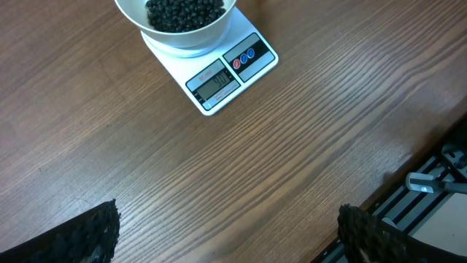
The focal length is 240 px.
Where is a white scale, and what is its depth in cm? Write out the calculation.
Location: (214, 75)
Edges: (173, 77), (247, 18)
Apparent size = sqrt((247 - 173)^2 + (77 - 18)^2) = 95 px
True size: about 15.2 cm
Distance = focal length * true size / apparent size = 240 * 15.2 / 95 = 38.4 cm
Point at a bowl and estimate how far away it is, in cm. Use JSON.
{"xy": [192, 39], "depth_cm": 30.4}
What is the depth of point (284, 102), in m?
0.382
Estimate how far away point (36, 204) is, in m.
0.343
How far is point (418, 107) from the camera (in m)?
0.389
